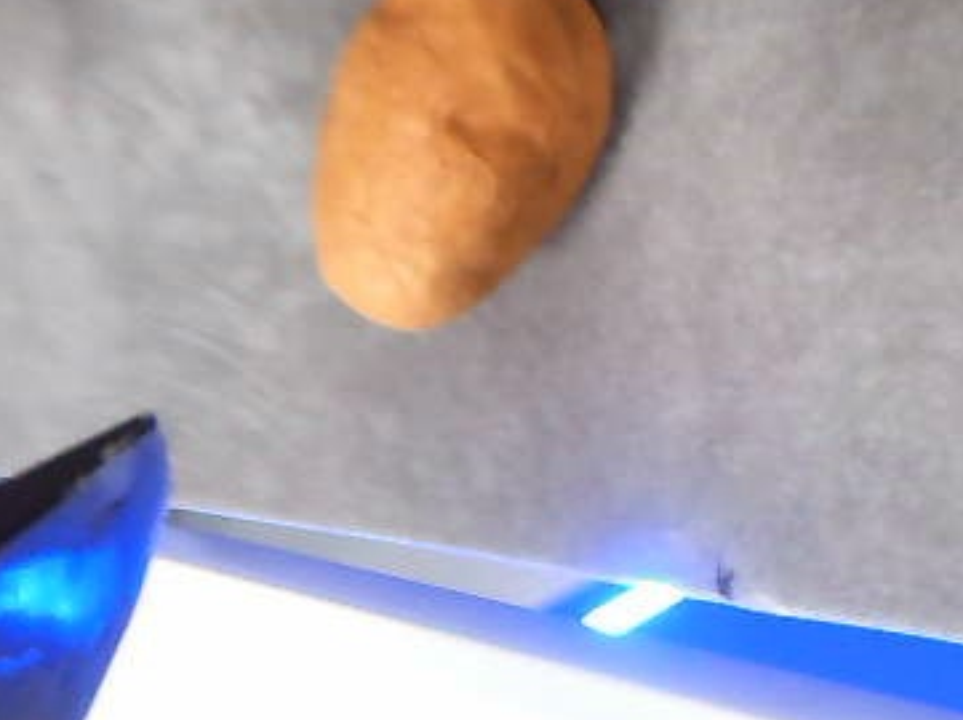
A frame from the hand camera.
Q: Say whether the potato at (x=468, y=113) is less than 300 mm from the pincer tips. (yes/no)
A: Yes
